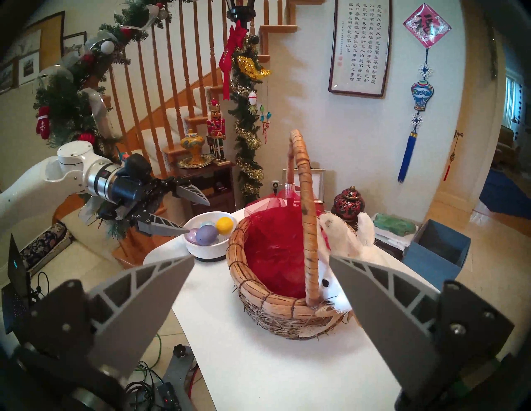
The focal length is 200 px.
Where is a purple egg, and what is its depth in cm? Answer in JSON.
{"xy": [207, 234], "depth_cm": 41.4}
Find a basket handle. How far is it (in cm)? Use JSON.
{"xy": [297, 151], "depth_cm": 22.3}
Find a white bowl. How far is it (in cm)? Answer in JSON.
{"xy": [205, 253], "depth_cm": 42.9}
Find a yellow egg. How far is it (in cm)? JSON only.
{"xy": [224, 224], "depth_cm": 46.1}
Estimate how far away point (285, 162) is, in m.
1.67
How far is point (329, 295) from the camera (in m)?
0.21
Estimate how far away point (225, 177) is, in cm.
134.4
